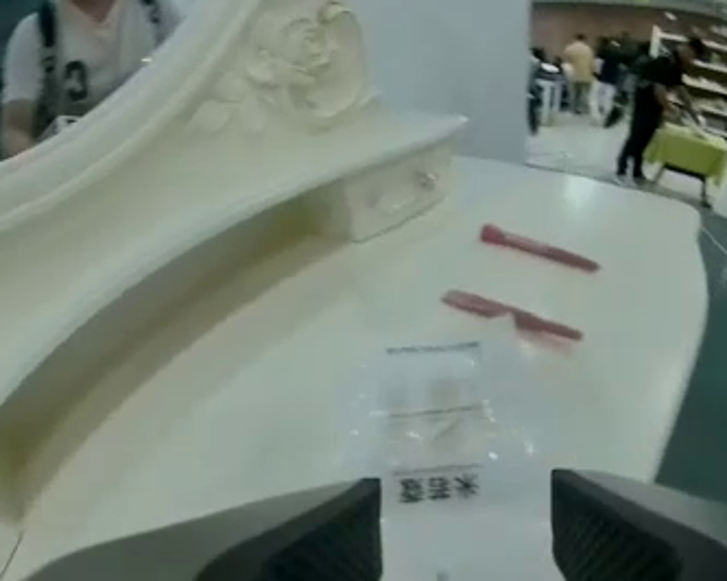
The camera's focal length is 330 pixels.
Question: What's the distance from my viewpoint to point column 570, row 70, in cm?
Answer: approx. 369.1 cm

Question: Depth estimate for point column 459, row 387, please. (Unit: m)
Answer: approx. 0.182 m

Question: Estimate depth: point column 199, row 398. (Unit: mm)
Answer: approx. 231 mm

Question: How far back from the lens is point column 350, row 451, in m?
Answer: approx. 0.170 m

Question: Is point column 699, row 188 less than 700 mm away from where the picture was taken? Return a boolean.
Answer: false

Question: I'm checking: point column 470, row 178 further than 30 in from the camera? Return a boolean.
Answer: false

